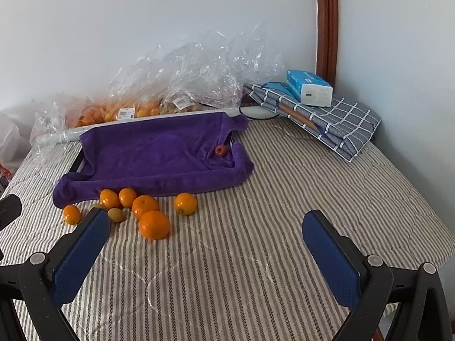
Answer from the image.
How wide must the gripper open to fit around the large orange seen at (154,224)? About 4.4 cm.
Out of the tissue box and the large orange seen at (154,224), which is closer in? The large orange.
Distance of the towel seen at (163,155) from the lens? About 46.1 cm.
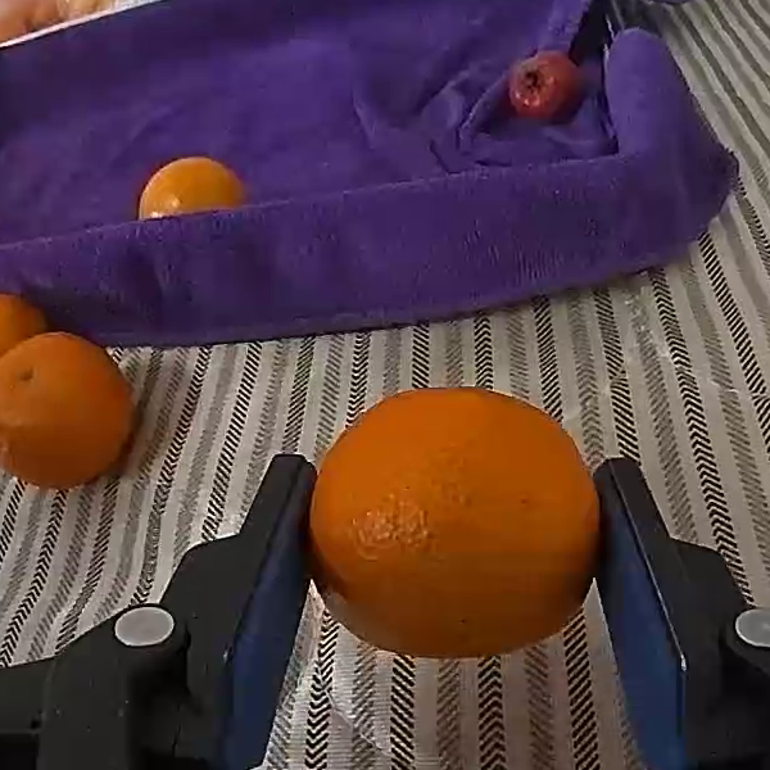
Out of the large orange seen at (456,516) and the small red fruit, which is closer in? The large orange.
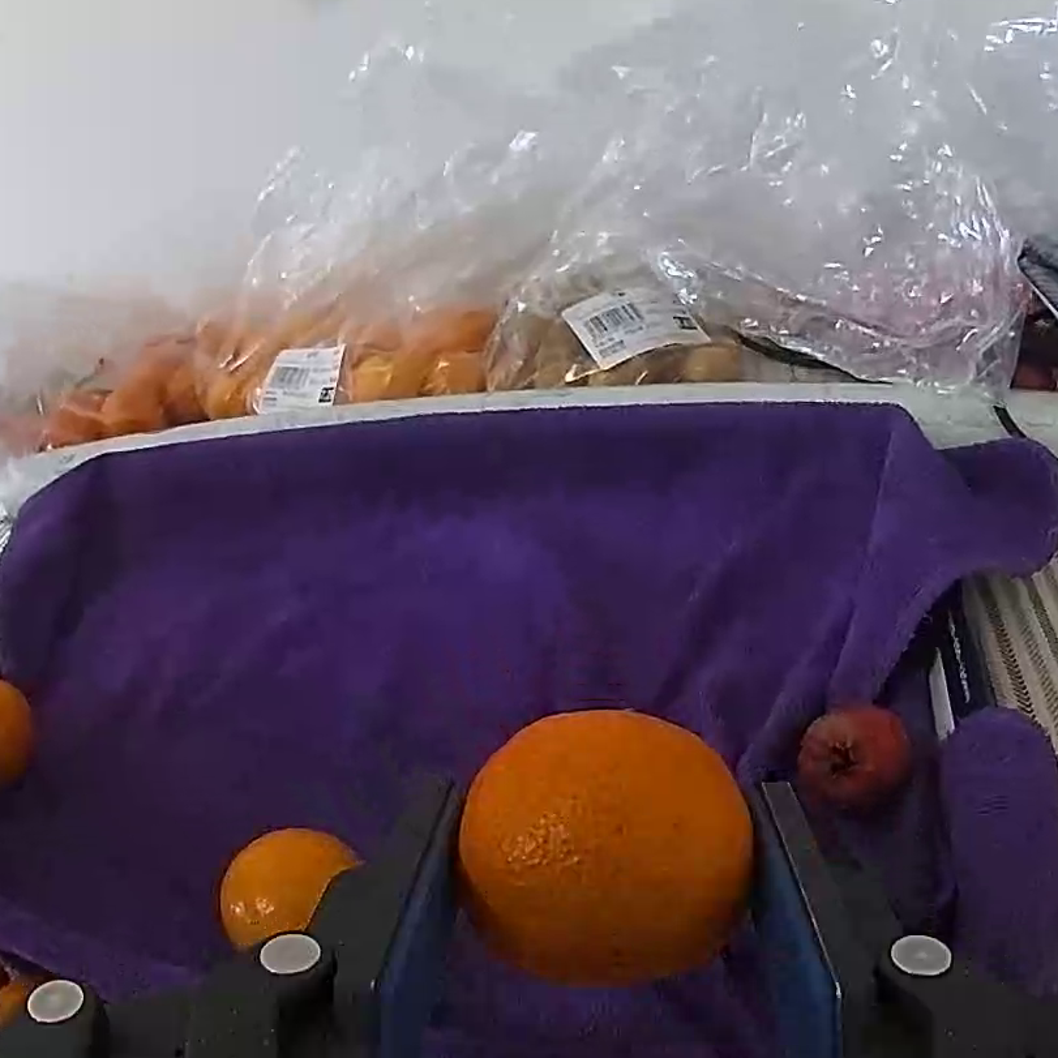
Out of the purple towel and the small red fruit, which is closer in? The small red fruit.
